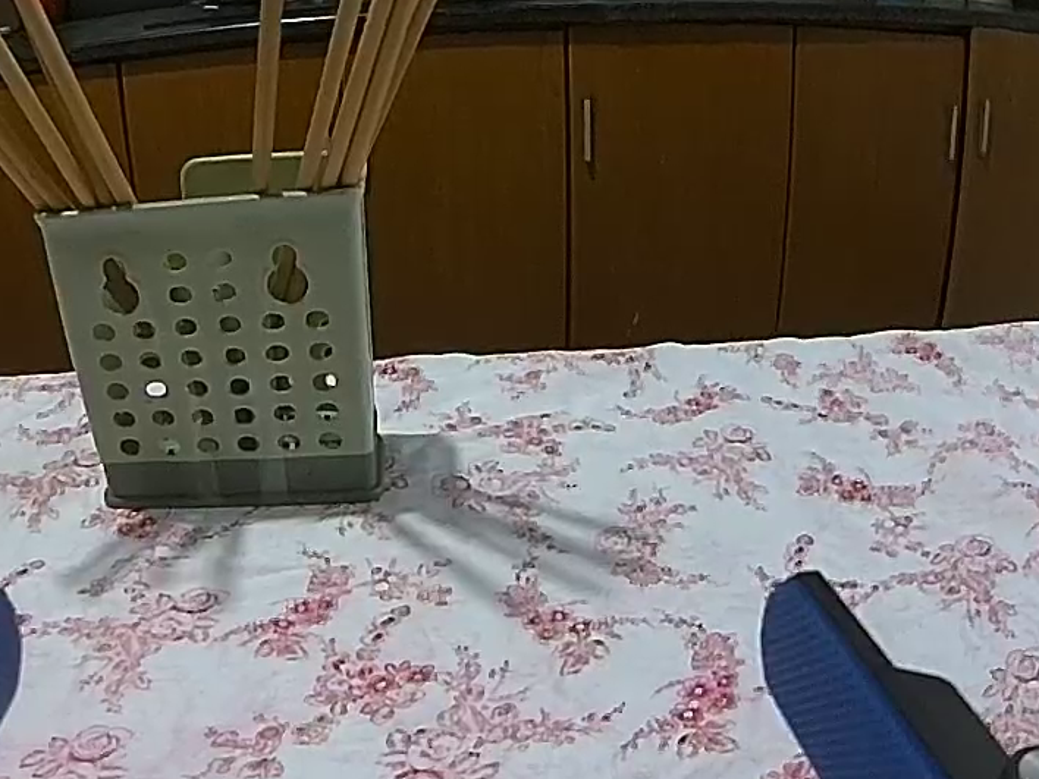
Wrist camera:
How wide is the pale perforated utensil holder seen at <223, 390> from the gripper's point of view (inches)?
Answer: My estimate is 5.2 inches.
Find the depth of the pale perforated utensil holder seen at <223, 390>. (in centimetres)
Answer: I'd estimate 38.3 centimetres.
